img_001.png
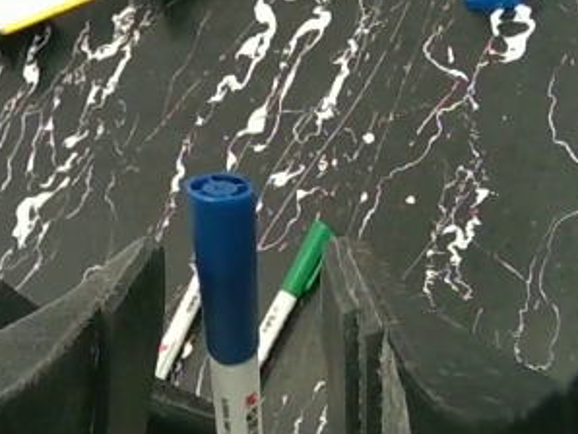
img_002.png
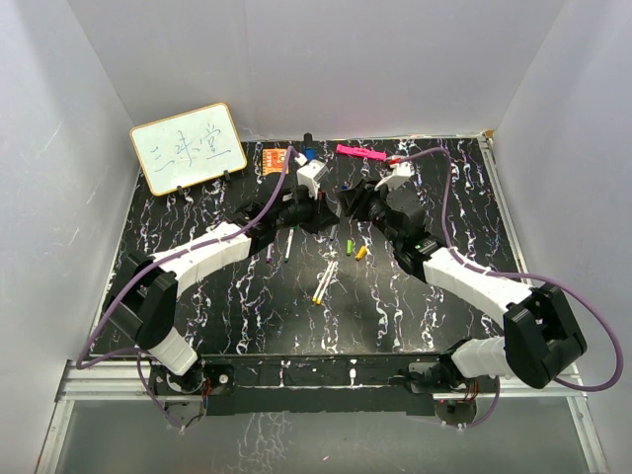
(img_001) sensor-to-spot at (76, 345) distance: 9 centimetres
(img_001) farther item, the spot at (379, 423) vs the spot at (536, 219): the spot at (536, 219)
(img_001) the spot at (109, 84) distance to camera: 56 centimetres
